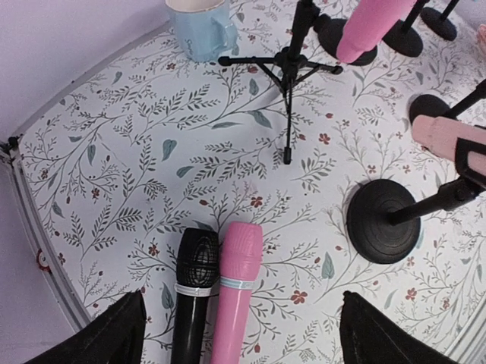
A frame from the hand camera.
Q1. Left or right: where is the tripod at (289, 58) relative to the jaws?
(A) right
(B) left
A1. A

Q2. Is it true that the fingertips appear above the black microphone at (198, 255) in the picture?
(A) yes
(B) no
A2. B

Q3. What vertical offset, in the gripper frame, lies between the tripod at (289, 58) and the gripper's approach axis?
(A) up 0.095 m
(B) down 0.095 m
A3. A

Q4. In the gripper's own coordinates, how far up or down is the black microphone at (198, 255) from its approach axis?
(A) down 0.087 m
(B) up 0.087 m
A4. A

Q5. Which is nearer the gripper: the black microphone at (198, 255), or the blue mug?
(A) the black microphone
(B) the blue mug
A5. A

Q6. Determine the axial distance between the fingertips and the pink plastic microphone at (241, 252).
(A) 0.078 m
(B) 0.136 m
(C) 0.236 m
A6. B

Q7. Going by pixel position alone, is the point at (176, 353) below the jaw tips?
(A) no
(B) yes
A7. B

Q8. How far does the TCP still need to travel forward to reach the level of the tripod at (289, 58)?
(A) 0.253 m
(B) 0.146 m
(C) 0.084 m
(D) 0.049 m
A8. A

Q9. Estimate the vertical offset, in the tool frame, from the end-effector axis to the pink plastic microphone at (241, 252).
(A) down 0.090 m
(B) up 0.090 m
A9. A

